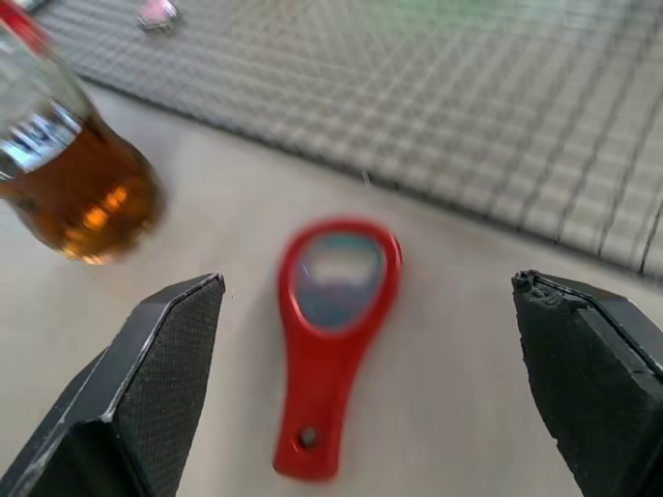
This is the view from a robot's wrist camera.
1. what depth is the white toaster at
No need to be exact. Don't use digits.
Not in frame.
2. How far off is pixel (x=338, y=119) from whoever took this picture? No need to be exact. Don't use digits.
One hundred ninety-seven millimetres.
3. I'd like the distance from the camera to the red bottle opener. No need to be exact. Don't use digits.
One hundred thirty-six millimetres.
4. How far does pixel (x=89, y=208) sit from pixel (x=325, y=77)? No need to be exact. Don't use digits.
One hundred thirty-two millimetres.
